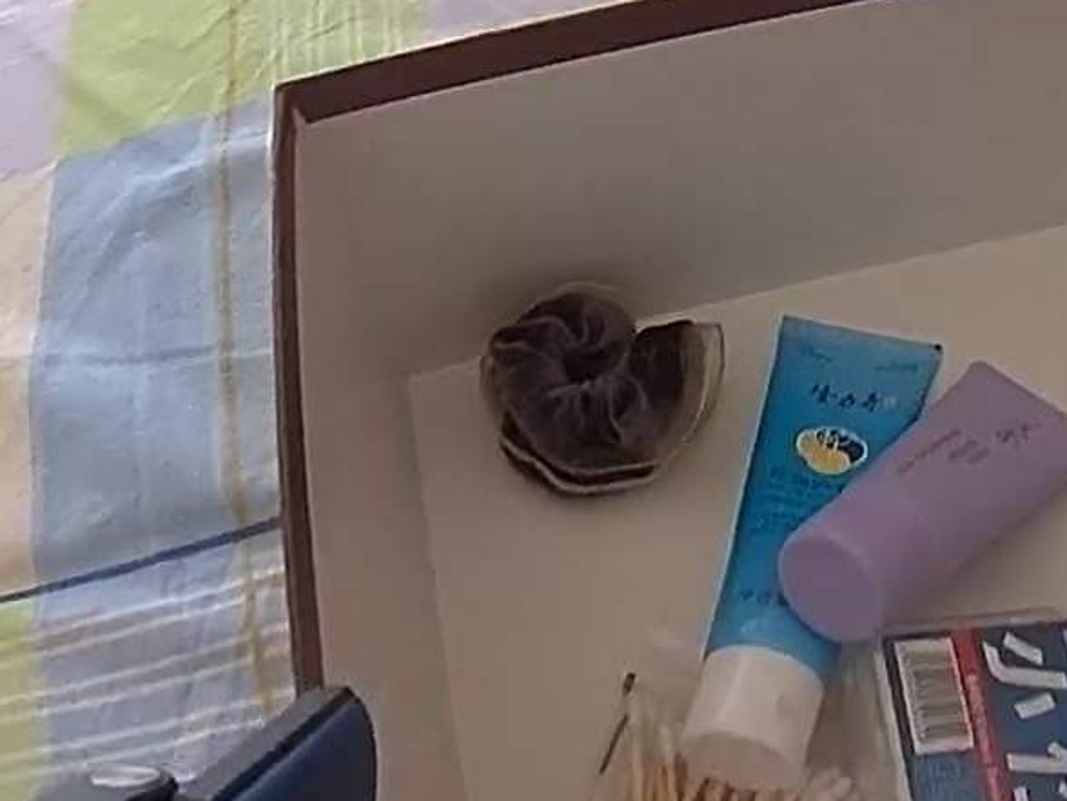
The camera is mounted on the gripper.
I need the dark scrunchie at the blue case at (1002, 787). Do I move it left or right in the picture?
right
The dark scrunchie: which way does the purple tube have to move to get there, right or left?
left
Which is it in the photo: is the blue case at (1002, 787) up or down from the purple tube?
down
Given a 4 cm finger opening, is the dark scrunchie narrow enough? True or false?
false
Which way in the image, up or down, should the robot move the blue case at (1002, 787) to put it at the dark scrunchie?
up
